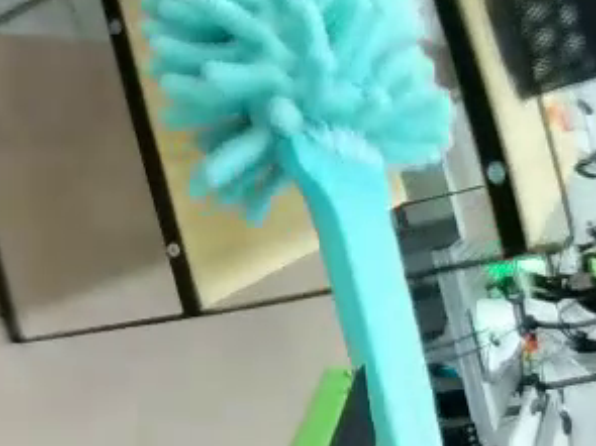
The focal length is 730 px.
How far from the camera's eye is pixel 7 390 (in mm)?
486

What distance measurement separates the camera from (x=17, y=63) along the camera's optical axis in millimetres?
582

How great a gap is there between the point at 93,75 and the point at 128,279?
0.681 feet

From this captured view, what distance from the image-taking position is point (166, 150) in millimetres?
426

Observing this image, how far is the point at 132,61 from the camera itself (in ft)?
1.384

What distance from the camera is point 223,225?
18.26 inches

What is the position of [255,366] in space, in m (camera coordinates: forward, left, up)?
(0.891, 0.052, -0.178)

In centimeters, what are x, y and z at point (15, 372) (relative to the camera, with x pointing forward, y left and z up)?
(49.8, 20.5, -11.0)

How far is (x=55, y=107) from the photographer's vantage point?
0.626 m

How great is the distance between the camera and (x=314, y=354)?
40.32 inches

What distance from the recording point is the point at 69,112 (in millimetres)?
648

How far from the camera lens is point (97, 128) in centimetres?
69.2

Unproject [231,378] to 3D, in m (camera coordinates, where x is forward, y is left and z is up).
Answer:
(0.830, 0.076, -0.181)
